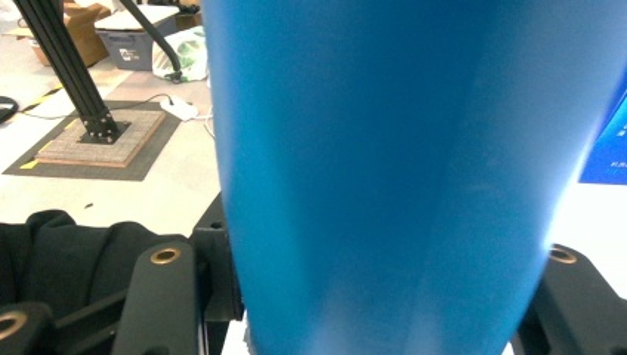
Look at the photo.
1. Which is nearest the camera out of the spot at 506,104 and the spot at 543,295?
The spot at 506,104
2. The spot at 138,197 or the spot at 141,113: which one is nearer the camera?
The spot at 138,197
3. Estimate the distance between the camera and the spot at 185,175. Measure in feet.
4.4 ft
